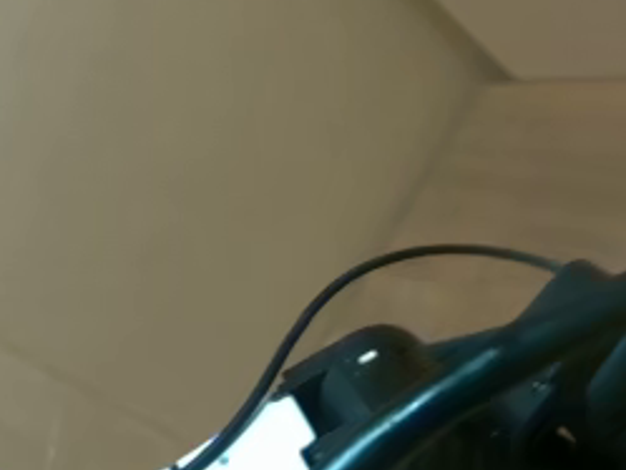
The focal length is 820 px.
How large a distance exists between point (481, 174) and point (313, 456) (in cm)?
73.1

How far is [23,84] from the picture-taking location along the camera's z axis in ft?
2.72

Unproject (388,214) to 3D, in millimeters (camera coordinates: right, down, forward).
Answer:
(94, -25, 1080)

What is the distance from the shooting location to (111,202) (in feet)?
2.92

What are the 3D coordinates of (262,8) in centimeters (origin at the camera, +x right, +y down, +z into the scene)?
(-6.0, -25.7, 94.7)

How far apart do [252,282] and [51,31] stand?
36.9cm

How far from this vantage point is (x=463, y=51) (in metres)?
1.10

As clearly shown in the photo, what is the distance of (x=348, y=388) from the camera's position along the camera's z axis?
339 mm

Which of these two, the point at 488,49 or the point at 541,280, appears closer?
the point at 541,280

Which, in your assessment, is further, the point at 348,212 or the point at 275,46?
the point at 348,212

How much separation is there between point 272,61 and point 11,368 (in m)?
0.46

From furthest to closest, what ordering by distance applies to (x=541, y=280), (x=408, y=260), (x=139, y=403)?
(x=408, y=260), (x=139, y=403), (x=541, y=280)

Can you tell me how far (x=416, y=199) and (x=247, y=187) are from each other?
0.24 m

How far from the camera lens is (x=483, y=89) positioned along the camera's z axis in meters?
1.11

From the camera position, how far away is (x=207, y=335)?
38.23 inches

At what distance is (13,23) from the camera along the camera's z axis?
0.82 meters

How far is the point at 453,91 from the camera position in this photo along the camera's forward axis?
1.10 metres

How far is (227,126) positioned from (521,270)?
0.36 m

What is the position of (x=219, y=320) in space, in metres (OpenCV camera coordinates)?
(-0.114, 0.103, 0.977)

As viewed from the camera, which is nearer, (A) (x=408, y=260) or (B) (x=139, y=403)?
(B) (x=139, y=403)

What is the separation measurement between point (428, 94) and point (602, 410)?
769mm

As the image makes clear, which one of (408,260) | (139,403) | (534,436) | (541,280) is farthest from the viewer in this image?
(408,260)

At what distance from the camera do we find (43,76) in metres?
0.84
